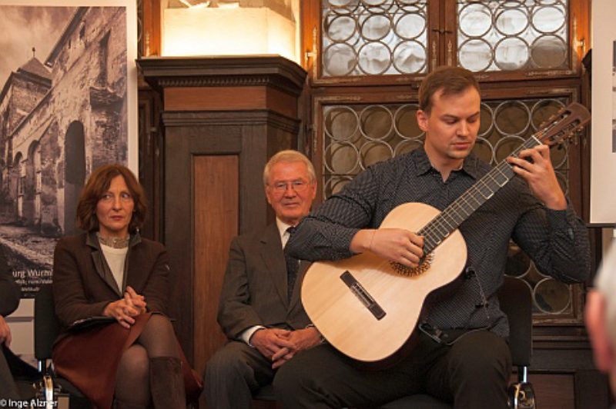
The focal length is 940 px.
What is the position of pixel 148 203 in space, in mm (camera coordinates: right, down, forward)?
(-805, -6, 4738)

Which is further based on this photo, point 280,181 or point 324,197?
point 324,197

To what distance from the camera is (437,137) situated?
9.36ft

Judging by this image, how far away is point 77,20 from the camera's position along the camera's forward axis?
175 inches

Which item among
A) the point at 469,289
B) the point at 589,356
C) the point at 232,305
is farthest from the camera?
the point at 589,356

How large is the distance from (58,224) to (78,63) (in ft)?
2.53

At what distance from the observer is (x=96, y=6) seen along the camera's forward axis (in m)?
4.44

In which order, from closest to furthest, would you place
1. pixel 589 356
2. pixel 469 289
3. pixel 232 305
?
1. pixel 469 289
2. pixel 232 305
3. pixel 589 356

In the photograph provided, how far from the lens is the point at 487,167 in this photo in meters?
2.94

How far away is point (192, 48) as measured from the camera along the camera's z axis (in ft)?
14.8

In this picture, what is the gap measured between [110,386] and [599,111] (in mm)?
2322

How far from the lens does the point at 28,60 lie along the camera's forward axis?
174 inches

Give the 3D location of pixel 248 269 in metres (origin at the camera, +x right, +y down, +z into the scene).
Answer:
(-0.24, 0.26, 3.69)

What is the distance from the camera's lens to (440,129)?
2.84 meters

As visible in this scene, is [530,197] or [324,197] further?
[324,197]

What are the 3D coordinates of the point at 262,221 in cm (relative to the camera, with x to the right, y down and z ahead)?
(-21, 8, 434)

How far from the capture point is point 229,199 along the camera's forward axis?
438 centimetres

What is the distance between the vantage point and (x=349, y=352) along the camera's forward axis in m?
2.70

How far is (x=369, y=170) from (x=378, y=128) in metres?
1.65

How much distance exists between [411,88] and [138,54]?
1381 mm

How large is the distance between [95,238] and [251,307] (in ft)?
2.45

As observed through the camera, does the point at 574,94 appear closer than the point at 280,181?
No

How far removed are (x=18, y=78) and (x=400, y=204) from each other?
2297 millimetres
